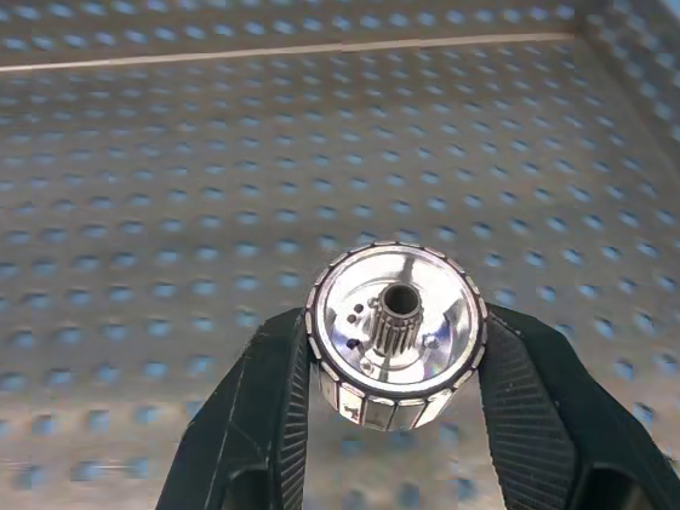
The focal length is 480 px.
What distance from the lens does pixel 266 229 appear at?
0.19 metres

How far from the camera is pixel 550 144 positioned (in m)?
0.22

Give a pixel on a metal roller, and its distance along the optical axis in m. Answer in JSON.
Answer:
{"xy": [396, 334], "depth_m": 0.089}

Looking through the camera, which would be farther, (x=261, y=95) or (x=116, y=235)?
(x=261, y=95)

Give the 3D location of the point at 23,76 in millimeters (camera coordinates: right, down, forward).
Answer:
(-160, -90, 242)

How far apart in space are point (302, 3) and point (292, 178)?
0.10m

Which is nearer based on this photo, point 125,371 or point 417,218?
point 125,371

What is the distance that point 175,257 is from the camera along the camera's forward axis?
181 mm

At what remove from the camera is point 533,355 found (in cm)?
7.3

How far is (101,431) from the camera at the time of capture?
0.14 metres

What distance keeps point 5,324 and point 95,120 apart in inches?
4.20

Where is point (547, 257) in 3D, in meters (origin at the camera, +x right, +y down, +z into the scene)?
(0.079, 0.001, 0.184)

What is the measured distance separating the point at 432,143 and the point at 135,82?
150 millimetres

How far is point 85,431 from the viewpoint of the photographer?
143 mm

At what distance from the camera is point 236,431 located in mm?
62

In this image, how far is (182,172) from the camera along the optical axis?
20.7 centimetres

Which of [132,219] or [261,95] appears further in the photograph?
[261,95]

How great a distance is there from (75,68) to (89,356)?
166 millimetres
